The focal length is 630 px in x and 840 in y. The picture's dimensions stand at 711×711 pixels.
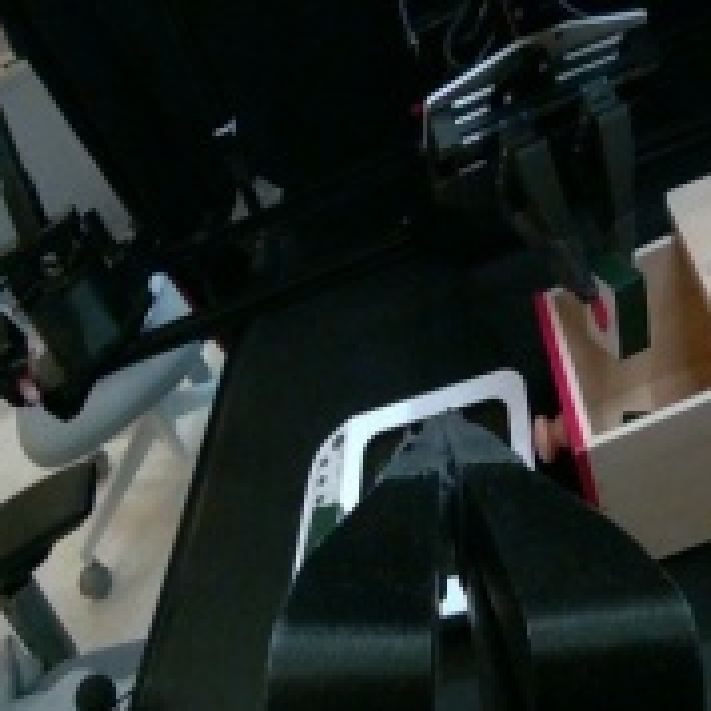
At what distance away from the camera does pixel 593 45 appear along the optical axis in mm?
333

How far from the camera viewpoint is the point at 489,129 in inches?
13.23

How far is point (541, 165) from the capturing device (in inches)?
12.66

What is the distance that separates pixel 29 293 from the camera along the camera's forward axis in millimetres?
620

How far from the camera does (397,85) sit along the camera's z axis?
30.16 inches

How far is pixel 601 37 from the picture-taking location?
0.331 m
